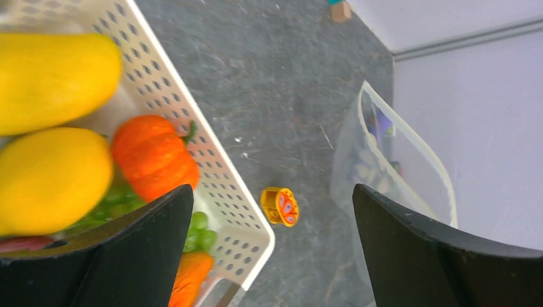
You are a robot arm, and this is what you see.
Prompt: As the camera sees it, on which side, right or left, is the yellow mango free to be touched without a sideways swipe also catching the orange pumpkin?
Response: Left.

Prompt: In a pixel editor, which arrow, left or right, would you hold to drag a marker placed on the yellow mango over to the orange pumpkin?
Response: Right.

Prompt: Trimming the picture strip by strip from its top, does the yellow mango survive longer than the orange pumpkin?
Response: No.

